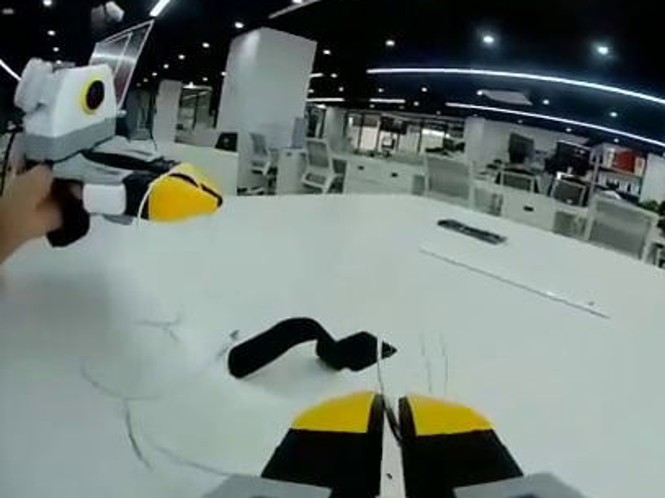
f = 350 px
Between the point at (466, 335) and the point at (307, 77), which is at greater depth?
the point at (307, 77)

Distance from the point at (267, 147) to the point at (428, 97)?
approximately 9.6 feet

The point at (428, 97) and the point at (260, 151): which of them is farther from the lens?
the point at (428, 97)

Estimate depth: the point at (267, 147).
approximately 14.6 feet

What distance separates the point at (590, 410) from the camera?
approximately 0.6 feet

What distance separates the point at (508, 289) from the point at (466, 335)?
approximately 0.5 feet

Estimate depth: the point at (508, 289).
approximately 1.4 feet

